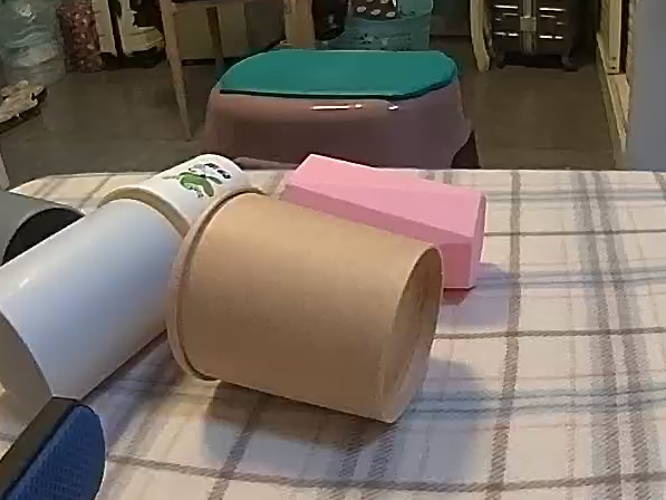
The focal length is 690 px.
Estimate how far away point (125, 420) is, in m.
0.283
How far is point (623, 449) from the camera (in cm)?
24.8
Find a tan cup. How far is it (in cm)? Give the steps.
Location: (291, 303)
Edge pixels: (280, 395), (325, 215)
Size in the image = sqrt((325 - 280)^2 + (395 - 215)^2) = 186 px
Actual size: about 7.2 cm
Depth = focal length * actual size / size in the image = 690 * 7.2 / 186 = 26.7 cm
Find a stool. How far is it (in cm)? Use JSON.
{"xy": [366, 106], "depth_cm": 77.7}
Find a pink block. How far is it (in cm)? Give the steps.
Location: (396, 201)
Edge pixels: (282, 189), (481, 244)
Size in the image = sqrt((481 - 282)^2 + (244 - 189)^2) = 206 px
Actual size: about 10.2 cm
Depth = focal length * actual size / size in the image = 690 * 10.2 / 206 = 34.2 cm
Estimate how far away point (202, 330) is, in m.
0.257
